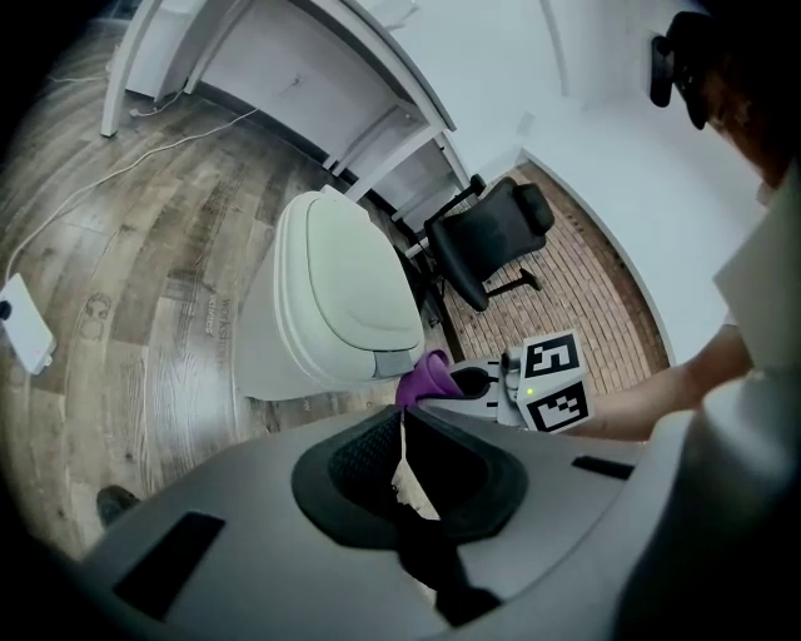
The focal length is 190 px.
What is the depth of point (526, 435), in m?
0.061
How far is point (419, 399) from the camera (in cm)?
22.5
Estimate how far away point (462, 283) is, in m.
0.836
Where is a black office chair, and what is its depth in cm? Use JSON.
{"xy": [488, 239], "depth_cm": 109.8}
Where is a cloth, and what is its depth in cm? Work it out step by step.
Location: (426, 377)
Opposite edges: (422, 356), (429, 397)
Apparent size = sqrt((429 - 422)**2 + (397 - 356)**2) = 42 px
Real size ~ 5.1 cm
Distance = focal length * real size / apparent size = 190 * 5.1 / 42 = 23.1 cm
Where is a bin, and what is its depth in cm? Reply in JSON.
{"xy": [339, 294], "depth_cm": 18.0}
